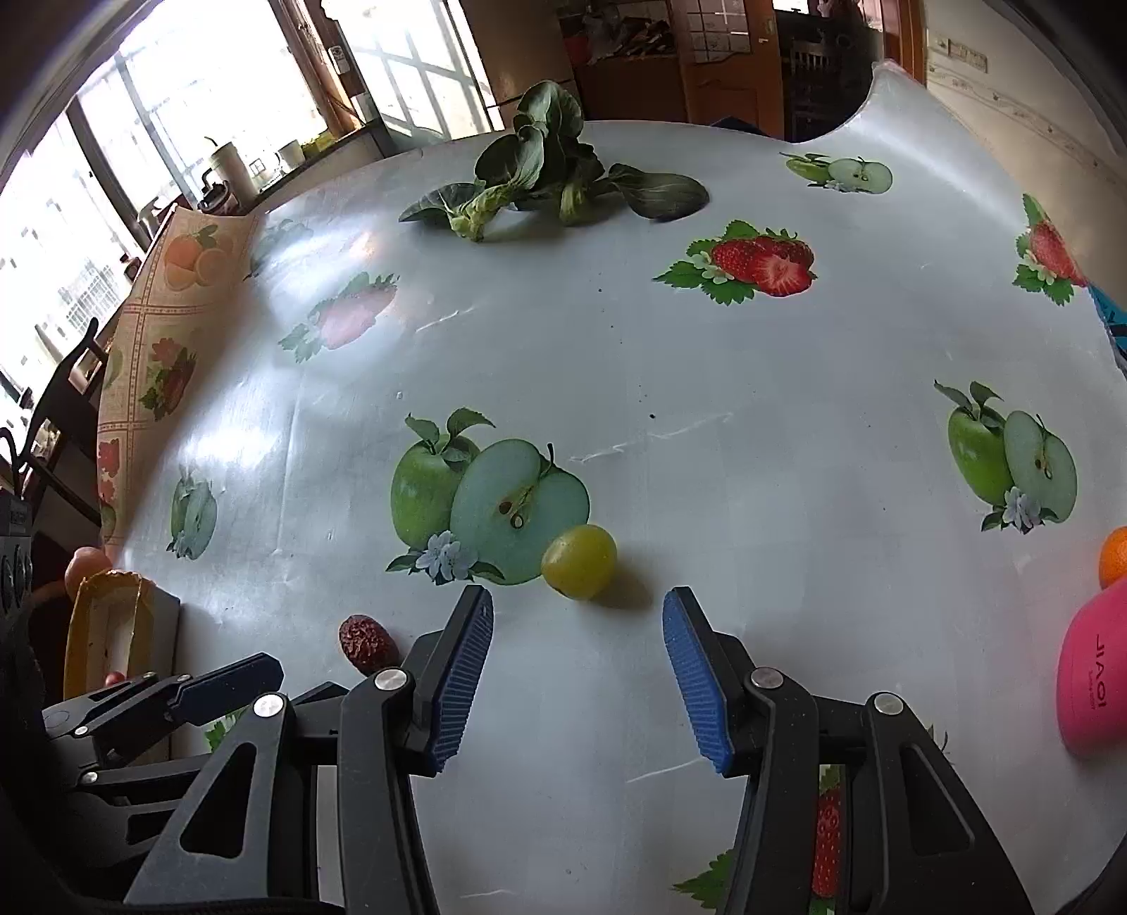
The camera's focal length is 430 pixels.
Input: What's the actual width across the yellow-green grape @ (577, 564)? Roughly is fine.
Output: 26 mm.
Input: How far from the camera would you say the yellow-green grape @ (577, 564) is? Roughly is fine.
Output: 140 mm.
